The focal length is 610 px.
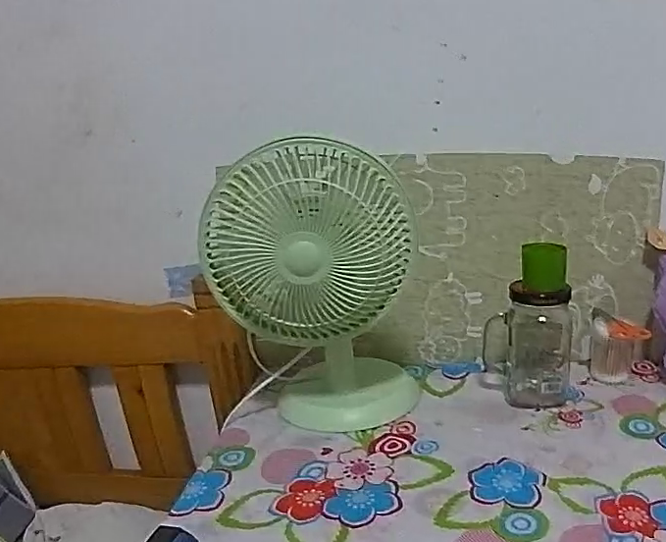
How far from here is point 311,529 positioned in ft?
1.630

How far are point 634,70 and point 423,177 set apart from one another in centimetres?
31.1

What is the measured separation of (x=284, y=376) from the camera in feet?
2.685

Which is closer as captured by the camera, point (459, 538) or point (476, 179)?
point (459, 538)

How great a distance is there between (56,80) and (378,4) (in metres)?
0.478

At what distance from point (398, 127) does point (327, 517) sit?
1.574 feet

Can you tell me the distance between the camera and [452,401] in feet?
2.315

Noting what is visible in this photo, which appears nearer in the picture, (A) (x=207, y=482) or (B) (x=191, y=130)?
(A) (x=207, y=482)

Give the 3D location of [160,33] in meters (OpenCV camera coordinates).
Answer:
(-0.248, -0.330, 0.772)

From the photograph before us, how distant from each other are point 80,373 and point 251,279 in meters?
0.472

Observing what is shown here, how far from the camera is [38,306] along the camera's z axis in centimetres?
86.9

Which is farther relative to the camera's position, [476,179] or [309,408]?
[476,179]

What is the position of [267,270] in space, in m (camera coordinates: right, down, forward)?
(-0.063, -0.001, 0.581)

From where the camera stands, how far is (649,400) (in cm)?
64.7

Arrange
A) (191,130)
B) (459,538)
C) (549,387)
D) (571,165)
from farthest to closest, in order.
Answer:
(191,130) → (571,165) → (549,387) → (459,538)

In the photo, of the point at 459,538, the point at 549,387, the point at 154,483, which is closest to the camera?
the point at 459,538

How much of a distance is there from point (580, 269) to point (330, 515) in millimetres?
470

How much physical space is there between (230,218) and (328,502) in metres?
0.284

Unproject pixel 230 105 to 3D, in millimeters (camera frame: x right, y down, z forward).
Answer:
(-142, -221, 782)

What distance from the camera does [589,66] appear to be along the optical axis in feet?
2.264

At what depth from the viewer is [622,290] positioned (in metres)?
0.752

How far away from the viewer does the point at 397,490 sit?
539 millimetres

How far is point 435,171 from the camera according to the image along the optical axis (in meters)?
0.763
